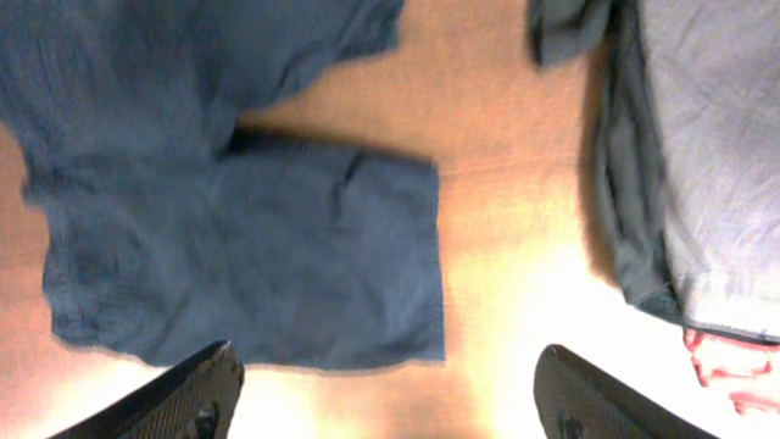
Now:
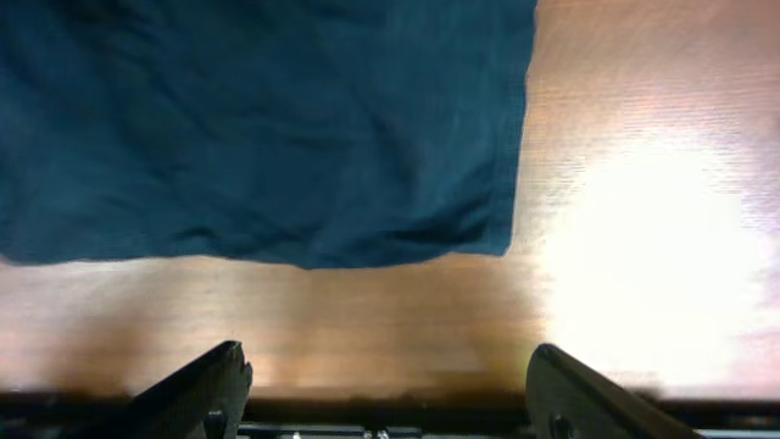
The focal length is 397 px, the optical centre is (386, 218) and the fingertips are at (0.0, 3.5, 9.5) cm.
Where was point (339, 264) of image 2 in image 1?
[346, 370]
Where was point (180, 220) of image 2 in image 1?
[253, 337]
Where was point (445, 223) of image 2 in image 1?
[406, 340]
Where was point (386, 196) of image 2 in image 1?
[372, 322]
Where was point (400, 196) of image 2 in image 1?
[379, 323]
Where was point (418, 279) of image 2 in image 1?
[395, 387]
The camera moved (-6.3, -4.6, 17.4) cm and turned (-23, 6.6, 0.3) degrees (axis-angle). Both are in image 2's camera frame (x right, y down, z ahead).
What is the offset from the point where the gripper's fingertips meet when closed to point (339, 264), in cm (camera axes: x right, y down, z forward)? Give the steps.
Same point in image 1: (346, 370)
Lens distortion: small
Without the rotation = (346, 370) rotated by (23, -6.6, -0.3) degrees = (303, 205)
Parallax in y = 205 - 264 = -59 px
Pixels from centre = 205 - 218 = -13 px
Depth = (focal length * move down - pixels from centre * move ahead) / parallax = (397 * (-4.6) - (-13) * 17.4) / (-59) = (-1826.2 - (-226.2)) / (-59) = -1600 / (-59) = 27.1 cm
Right of the camera = (x - centre x) * depth / focal length = (339 - 386) * 27.1 / 397 = -3.2 cm
Down from the camera = (y - centre y) * depth / focal length = (264 - 218) * 27.1 / 397 = 3.1 cm
From the fingertips = (right, down, depth) - fingertips = (-3.2, 3.1, 27.1) - (0.0, 3.5, 9.5) = (-3.2, -0.4, 17.6) cm
If I closed now, would that point be between the fingertips? no
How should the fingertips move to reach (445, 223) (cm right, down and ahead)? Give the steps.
Same point in image 1: (406, 340)
Lens distortion: small
Without the rotation = (406, 340) rotated by (23, -6.6, -0.3) degrees = (360, 177)
Parallax in x = 360 - 445 = -85 px
Pixels from centre = 360 - 386 = -26 px
Depth = (focal length * move right - pixels from centre * move ahead) / parallax = (397 * (-6.3) - (-26) * 17.4) / (-85) = (-2501.1 - (-452.4)) / (-85) = -2048.7 / (-85) = 24.1 cm
Right of the camera = (x - centre x) * depth / focal length = (445 - 386) * 24.1 / 397 = 3.6 cm
Down from the camera = (y - centre y) * depth / focal length = (223 - 218) * 24.1 / 397 = 0.3 cm
From the fingertips = (right, down, depth) - fingertips = (3.6, 0.3, 24.1) - (0.0, 3.5, 9.5) = (3.6, -3.2, 14.6) cm
If I closed now, would that point be between the fingertips? no
